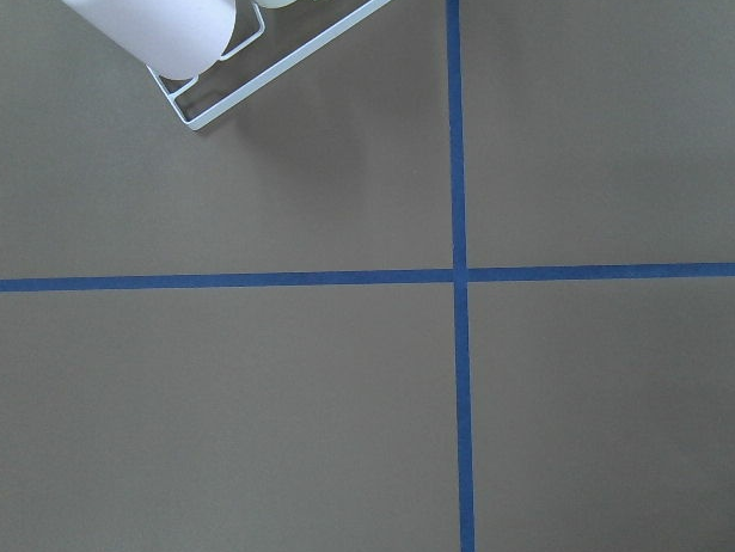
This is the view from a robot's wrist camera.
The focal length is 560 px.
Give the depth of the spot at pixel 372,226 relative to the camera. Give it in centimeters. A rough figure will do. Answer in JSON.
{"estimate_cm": 42}
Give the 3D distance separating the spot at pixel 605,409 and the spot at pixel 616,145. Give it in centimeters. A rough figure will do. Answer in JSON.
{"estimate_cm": 19}
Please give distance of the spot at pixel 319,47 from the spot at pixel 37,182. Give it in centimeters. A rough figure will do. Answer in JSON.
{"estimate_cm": 25}
